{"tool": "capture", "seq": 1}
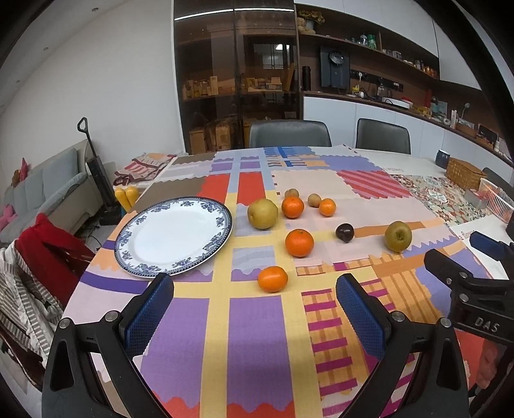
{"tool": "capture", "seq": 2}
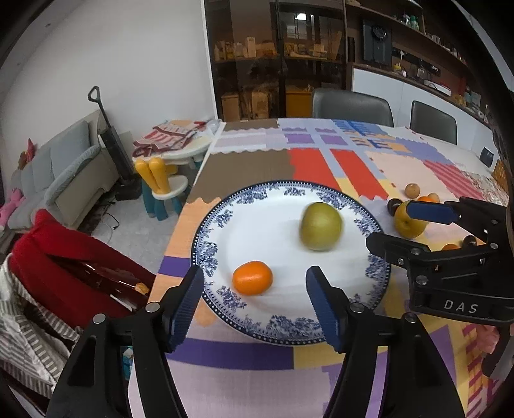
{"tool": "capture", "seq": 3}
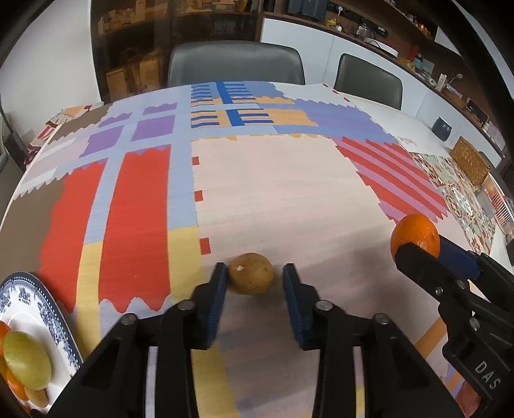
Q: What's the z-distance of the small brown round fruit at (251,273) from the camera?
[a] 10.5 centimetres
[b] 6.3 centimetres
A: [a]
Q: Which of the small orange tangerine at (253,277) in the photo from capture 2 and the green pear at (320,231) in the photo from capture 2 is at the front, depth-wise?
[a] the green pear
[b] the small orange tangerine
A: [b]
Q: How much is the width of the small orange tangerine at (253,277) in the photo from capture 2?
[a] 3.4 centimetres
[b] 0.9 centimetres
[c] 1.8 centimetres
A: [a]
